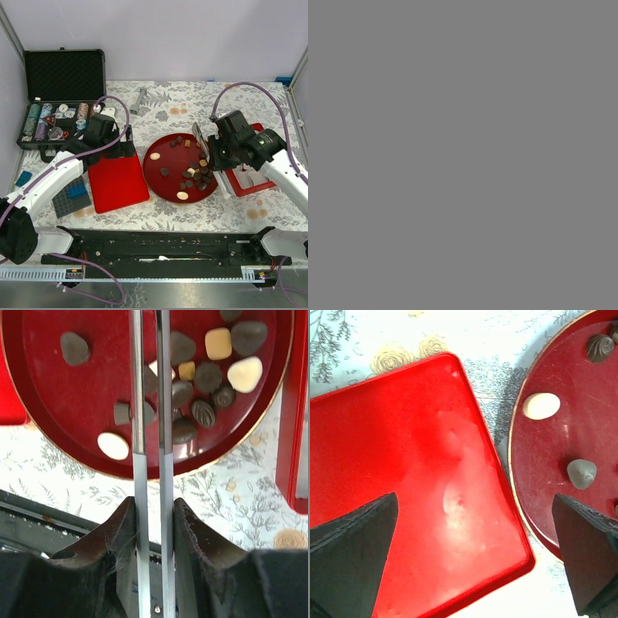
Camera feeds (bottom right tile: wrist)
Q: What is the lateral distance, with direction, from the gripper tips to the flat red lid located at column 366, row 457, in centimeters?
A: Maybe 10.4cm left.
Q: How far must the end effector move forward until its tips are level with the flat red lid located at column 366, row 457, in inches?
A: Approx. 3.6in.
